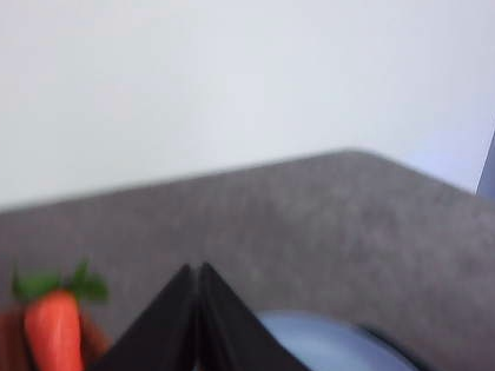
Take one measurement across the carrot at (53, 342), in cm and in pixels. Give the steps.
True size ≈ 3.7 cm
Edge pixels: (30, 345), (80, 340)
Size in pixels = sqrt((80 - 30)^2 + (345 - 340)^2) = 50 px
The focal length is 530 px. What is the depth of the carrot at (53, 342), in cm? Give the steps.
Depth = focal length * true size / size in pixels = 530 * 3.7 / 50 = 39.2 cm
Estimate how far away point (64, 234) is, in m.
0.690
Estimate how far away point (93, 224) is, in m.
0.723
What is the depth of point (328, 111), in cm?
107.5
